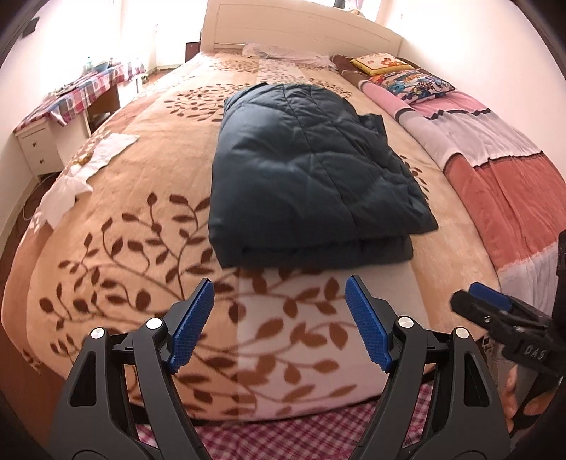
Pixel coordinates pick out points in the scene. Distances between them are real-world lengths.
How far does the spot at pixel [189, 134] sit from the spot at pixel [200, 326]? Use a full sentence. From the spot at pixel [200, 326] to the spot at pixel [189, 134] it is 0.416 m.
How far does the spot at pixel [283, 55] sit from the spot at pixel [264, 244]? Use a full sentence. From the spot at pixel [264, 244] to the spot at pixel [283, 55] it is 1.606 m.
How far does the spot at pixel [366, 90] sit from the spot at pixel [399, 250]? Use a full sentence. From the spot at pixel [399, 250] to the spot at pixel [366, 90] it is 1.037 m.
How far into the scene is the spot at pixel [264, 244], counting from the camera? Use a full sentence. The depth of the spot at pixel [264, 244] is 0.190 m.
Depth to the spot at pixel [146, 182], please. Use a full sentence. The distance from the camera to the spot at pixel [146, 182] comes out to 0.294 m.
For this image, determine the depth of the spot at pixel [200, 326]. Use a full sentence. The spot at pixel [200, 326] lies at roughly 0.091 m from the camera.
What's the range from the camera to the spot at pixel [366, 90]? Use a full sentence. The camera sees the spot at pixel [366, 90] at a depth of 0.905 m.
